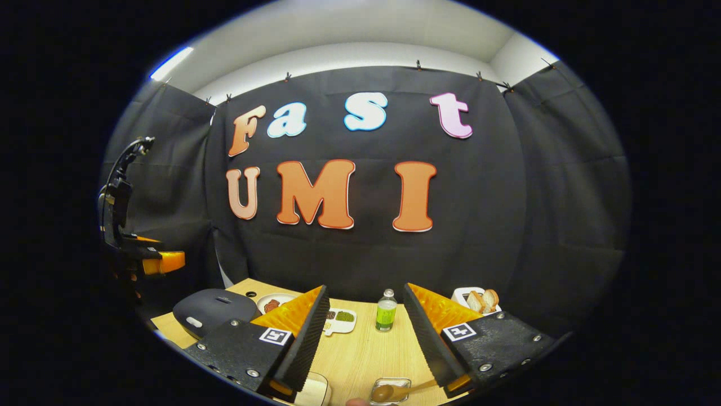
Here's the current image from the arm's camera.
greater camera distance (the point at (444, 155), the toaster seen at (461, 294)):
point at (444, 155)
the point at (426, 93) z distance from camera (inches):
24.3
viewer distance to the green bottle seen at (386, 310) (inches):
17.3
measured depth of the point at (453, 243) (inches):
25.4
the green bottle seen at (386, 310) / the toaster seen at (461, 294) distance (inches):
9.4
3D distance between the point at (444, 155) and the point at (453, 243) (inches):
15.7
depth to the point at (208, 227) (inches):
27.0
